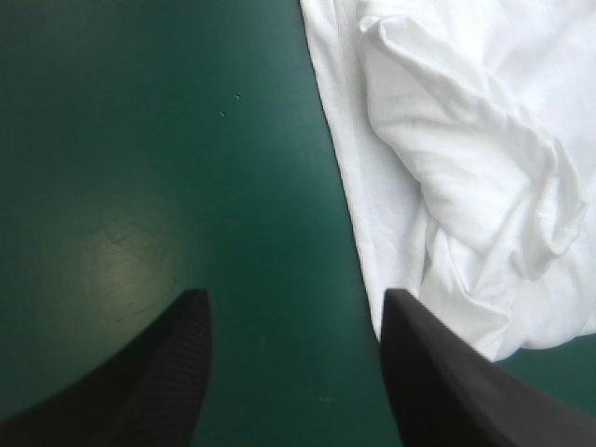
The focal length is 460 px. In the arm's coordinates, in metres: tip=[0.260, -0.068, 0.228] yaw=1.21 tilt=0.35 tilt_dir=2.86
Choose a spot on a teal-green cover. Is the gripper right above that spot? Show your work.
Teal-green cover: pixel (140, 140)
Spot straight below the gripper: (304, 248)
Offset right in the picture ≈ -0.096 m
Offset up in the picture ≈ 0.067 m
Picture right, in the arm's axes = (cos(yaw), sin(yaw)) = (cos(1.21), sin(1.21)) = (0.353, 0.936)
Picture up, in the arm's axes = (-sin(yaw), cos(yaw)) = (-0.936, 0.353)
Move = offset right × picture right + offset up × picture up = -0.096 × (0.353, 0.936) + 0.067 × (-0.936, 0.353) = (-0.097, -0.066) m
New position = tip + move = (0.260, -0.068) + (-0.097, -0.066) = (0.163, -0.134) m
Length of the move = √((-0.097)² + (-0.066)²) = 0.117 m
Lined up (within 0.02 m)? 0.117 ≥ 0.02, so no
